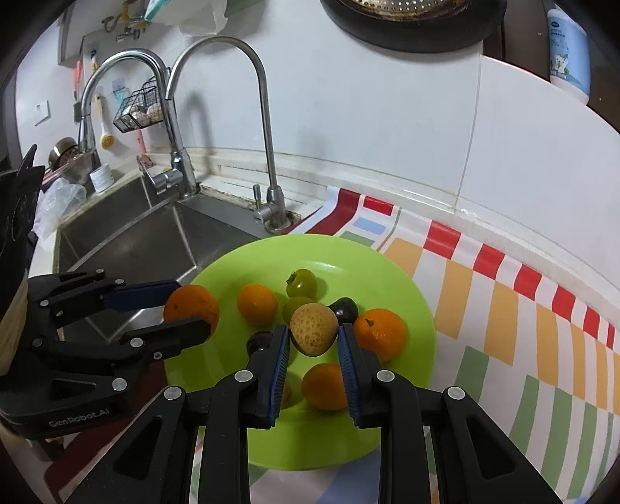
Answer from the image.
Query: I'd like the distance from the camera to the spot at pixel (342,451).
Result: 11 centimetres
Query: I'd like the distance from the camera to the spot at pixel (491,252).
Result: 24 centimetres
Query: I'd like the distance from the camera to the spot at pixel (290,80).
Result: 28 centimetres
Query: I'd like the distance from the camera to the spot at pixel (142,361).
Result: 8 centimetres
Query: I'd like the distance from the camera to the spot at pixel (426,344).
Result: 16 centimetres
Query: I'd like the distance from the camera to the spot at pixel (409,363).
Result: 15 centimetres
